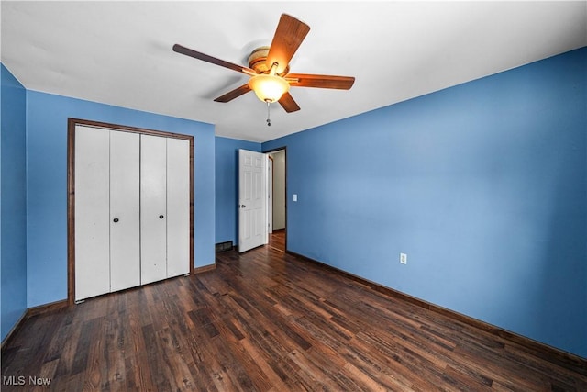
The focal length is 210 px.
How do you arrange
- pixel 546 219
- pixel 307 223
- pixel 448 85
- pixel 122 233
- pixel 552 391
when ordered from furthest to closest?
pixel 307 223 > pixel 122 233 > pixel 448 85 > pixel 546 219 > pixel 552 391

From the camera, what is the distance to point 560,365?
157cm

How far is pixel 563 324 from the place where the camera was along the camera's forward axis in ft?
5.28

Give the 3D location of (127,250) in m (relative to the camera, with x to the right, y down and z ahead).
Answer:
(-2.11, 0.69, 2.68)

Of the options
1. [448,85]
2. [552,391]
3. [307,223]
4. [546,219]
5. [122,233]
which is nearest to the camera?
[552,391]

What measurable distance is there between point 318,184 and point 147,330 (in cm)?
278

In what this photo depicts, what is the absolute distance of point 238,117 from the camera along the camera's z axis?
306 centimetres

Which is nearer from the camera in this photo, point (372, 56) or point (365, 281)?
point (372, 56)

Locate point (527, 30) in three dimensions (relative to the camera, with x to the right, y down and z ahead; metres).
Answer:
(1.51, -1.06, 1.36)

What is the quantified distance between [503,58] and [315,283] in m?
2.91

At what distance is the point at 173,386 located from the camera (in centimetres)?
140

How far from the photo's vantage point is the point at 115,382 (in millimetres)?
1424

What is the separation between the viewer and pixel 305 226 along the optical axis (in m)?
3.79

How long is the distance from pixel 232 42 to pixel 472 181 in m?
2.38

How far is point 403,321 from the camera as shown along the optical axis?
6.84 ft

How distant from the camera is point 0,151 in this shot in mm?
1674

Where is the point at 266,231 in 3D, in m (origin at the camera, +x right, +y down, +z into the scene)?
(-0.60, 0.80, 4.73)

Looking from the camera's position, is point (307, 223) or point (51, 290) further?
point (307, 223)

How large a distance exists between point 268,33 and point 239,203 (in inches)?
124

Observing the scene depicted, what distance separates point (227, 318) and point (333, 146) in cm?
265

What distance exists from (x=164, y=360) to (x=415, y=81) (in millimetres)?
3193

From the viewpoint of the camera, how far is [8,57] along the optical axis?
5.37 feet

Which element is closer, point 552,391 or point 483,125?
point 552,391
